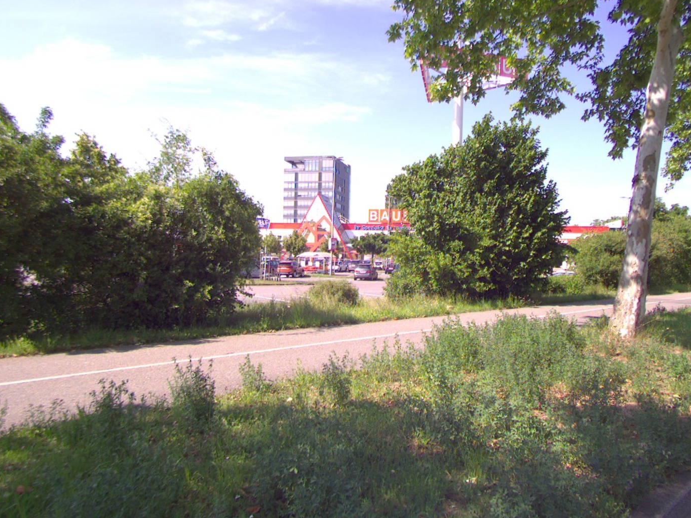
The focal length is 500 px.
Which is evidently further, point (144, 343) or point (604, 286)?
point (604, 286)

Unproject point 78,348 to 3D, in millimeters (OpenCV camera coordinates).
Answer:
(-4248, 1380, 7964)

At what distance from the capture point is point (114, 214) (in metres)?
9.43

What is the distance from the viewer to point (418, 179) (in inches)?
759

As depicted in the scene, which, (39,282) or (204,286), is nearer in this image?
(39,282)

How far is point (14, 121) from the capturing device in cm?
911

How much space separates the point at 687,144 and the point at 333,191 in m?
37.2

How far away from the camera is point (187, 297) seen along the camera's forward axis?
975 centimetres

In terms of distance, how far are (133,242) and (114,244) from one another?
32cm

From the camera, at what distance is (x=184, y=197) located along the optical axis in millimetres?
10651

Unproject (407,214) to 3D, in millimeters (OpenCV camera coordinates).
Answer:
(2256, -1535, 18079)

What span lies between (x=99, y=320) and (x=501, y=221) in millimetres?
13034

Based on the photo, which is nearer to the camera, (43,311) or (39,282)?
(43,311)

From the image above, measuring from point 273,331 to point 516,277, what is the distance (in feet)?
35.1

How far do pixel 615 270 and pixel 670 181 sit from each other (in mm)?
4905

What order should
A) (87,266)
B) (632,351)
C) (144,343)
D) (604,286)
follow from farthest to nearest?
(604,286), (87,266), (144,343), (632,351)

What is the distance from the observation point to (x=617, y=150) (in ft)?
36.0

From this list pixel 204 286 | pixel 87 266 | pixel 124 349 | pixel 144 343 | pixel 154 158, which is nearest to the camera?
pixel 124 349

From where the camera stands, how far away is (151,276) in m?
9.51

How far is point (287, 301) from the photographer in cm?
1261

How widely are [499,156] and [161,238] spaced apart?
1407cm

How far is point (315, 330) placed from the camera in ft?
33.5

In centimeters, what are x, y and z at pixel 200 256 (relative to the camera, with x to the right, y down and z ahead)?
(-293, -5, 1012)
